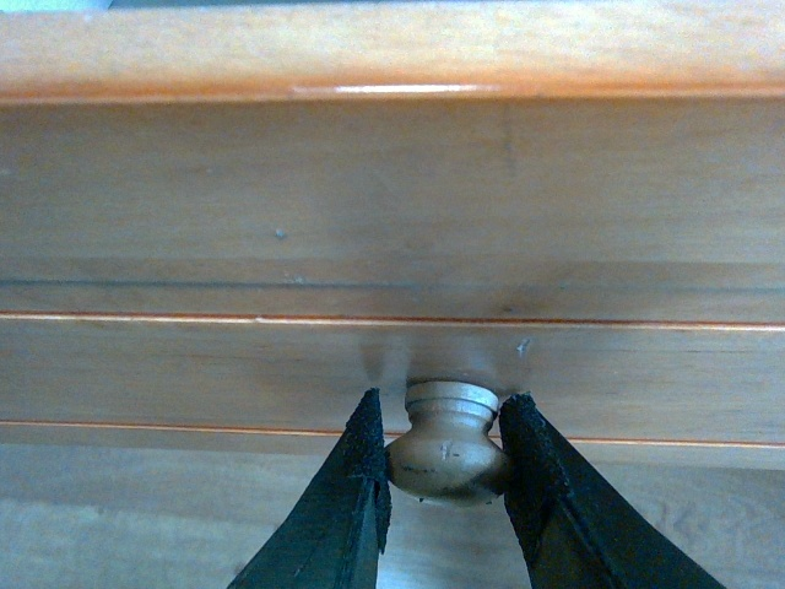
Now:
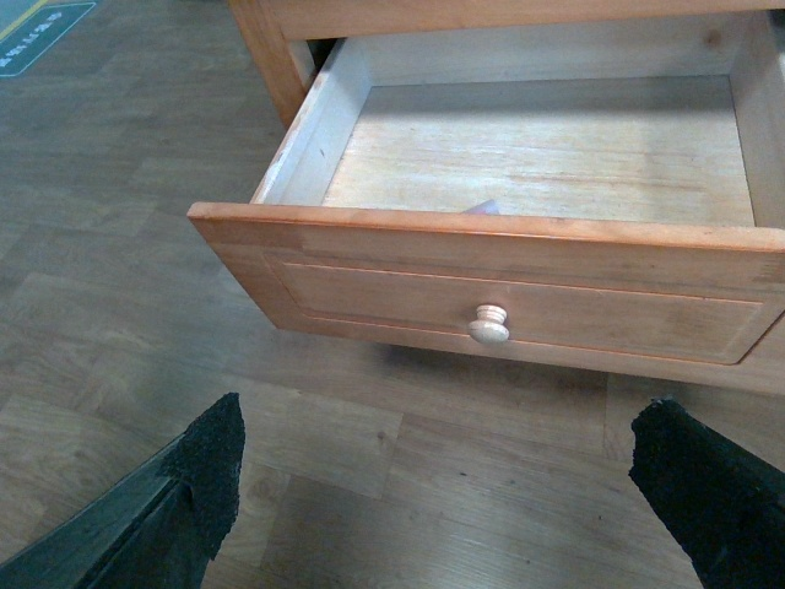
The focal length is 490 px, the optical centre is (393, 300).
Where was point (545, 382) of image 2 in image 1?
hidden
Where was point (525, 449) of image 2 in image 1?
[466, 561]
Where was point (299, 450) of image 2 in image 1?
out of view
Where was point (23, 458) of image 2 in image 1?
out of view
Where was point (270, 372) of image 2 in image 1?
[47, 481]
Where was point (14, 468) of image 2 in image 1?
out of view
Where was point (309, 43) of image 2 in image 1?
out of view
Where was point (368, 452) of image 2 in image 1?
out of view
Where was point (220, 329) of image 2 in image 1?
out of view
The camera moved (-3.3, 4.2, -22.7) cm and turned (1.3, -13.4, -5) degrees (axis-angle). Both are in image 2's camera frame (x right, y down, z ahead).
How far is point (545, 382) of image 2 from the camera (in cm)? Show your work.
Match in image 1: hidden, so can't triangulate
Depth by eye ≈ 61.8 cm
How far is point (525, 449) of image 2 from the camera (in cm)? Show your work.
Match in image 1: (466, 561)
Lens distortion: small
Corrected for the turn = (466, 561) rotated by (-1.3, 13.4, 5) degrees = (565, 603)
Parallax in y = 603 − 449 = 154 px
Pixels from centre = 603 − 300 = 303 px
Depth = (focal length × move down − pixels from centre × move ahead) / parallax = (490 × 4.2 − 303 × (-22.7)) / 154 = (2058 − (-6878.1)) / 154 = 8936.1 / 154 = 58.0 cm
